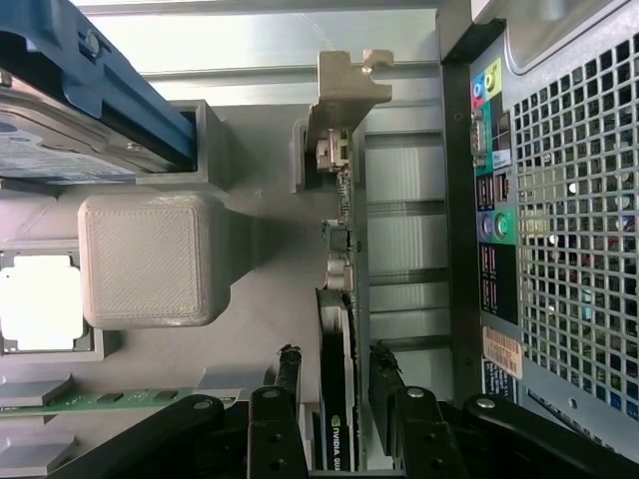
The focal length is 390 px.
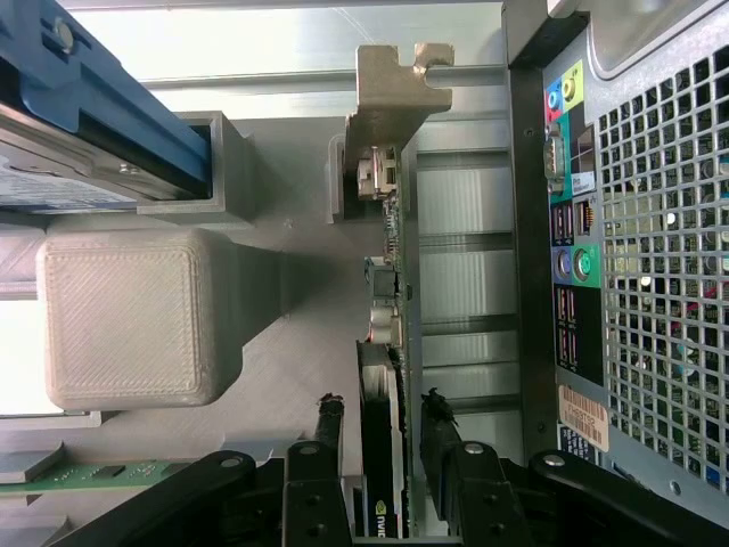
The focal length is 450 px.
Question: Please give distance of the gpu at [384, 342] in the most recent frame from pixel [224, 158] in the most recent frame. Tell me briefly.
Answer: About 9.1 cm, straight-line.

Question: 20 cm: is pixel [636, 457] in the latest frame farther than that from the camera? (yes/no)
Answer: no

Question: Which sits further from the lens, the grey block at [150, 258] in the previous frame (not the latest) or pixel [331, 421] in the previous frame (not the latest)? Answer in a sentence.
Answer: It would be pixel [331, 421] in the previous frame (not the latest).

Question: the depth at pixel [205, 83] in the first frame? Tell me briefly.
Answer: Looks like 22.2 cm.

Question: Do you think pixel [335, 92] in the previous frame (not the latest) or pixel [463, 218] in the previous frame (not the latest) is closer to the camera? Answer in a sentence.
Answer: Pixel [335, 92] in the previous frame (not the latest) is closer to the camera.

